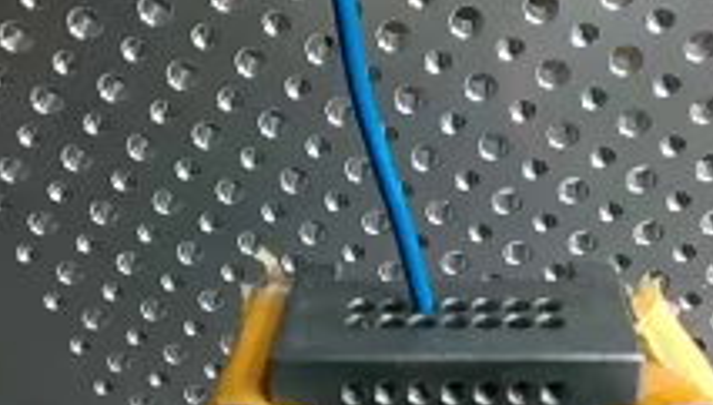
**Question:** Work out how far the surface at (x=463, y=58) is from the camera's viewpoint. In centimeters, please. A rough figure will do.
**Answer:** 27 cm.

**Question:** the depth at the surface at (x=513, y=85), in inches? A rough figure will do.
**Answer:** 11 in.

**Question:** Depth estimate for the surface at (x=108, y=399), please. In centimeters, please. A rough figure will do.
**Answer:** 36 cm.

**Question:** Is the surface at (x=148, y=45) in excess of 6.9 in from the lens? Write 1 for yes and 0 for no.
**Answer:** 1

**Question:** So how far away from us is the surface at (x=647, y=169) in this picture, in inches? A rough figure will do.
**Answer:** 11 in.

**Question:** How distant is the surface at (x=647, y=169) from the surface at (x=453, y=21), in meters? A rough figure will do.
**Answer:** 0.07 m.

